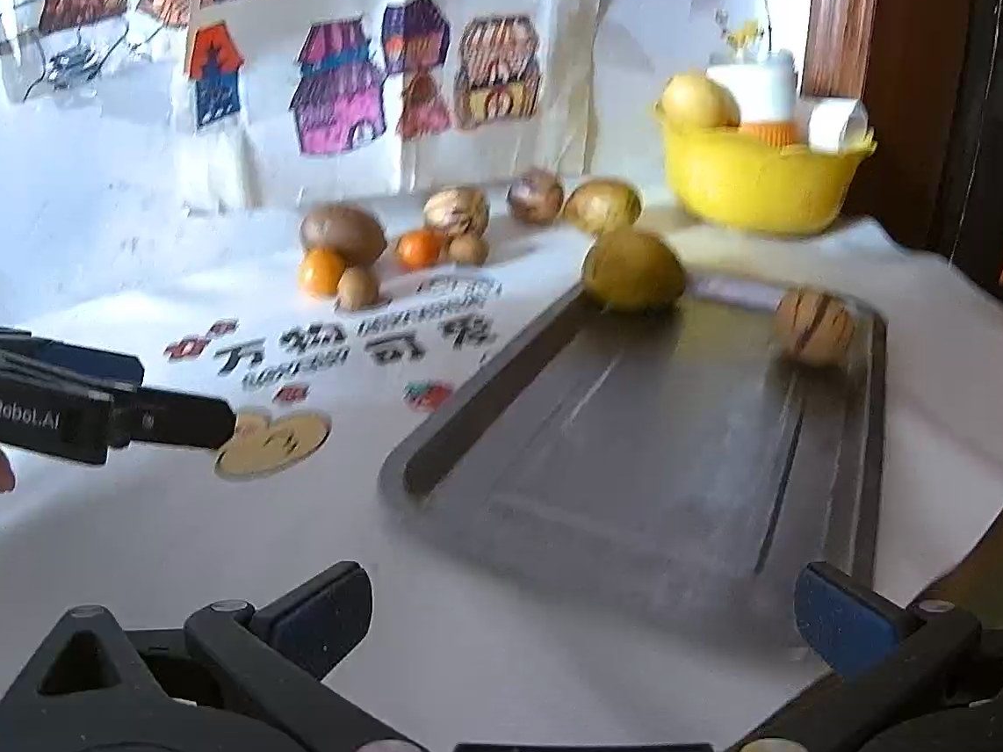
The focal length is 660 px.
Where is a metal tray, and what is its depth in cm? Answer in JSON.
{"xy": [655, 468], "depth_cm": 30.5}
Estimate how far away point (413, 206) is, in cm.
54.1
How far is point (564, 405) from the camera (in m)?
0.344
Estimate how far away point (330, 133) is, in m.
0.468
